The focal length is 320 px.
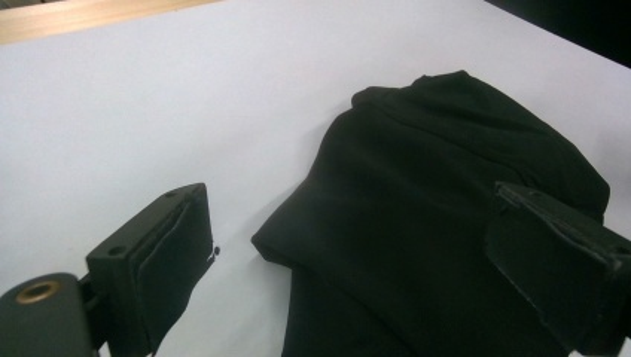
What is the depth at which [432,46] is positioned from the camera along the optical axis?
0.36 m

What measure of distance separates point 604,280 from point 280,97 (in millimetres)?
233

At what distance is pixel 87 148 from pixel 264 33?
0.19 metres

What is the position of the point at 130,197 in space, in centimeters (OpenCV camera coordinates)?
(-10.6, 1.0, 18.4)

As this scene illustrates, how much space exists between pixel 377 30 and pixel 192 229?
34.3 centimetres

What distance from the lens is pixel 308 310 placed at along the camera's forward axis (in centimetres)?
15.1

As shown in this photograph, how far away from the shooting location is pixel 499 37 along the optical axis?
1.311 ft

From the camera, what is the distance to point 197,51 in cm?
28.0

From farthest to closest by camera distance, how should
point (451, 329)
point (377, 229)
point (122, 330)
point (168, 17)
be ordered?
1. point (168, 17)
2. point (377, 229)
3. point (451, 329)
4. point (122, 330)

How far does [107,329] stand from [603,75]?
0.52 meters

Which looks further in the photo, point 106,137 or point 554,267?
point 106,137

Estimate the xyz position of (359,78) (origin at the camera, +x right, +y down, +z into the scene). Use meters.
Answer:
(0.040, -0.092, 0.296)

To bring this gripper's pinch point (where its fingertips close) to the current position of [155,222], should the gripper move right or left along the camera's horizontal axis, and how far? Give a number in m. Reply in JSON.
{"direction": "left", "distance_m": 0.045}

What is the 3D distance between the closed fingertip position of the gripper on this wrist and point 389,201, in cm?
7.6

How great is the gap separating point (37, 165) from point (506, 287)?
0.851 feet

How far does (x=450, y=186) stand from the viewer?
0.622 feet

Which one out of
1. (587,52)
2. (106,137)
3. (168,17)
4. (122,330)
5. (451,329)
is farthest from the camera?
(587,52)

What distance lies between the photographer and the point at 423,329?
136mm

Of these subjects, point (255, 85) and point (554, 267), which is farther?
point (255, 85)

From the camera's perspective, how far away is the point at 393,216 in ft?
0.58

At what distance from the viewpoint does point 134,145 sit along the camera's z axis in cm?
20.7

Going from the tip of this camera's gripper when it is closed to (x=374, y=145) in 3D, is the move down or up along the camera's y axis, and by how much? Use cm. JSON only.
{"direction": "up", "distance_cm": 2.9}

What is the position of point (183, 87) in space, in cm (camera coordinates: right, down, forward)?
(-10.2, -7.1, 24.9)

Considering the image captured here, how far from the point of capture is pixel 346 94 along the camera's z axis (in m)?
0.28

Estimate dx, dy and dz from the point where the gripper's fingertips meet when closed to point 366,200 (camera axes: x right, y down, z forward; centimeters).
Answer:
(1.9, 0.5, 7.0)

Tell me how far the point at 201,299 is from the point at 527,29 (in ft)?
1.67

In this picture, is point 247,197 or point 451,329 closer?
point 451,329
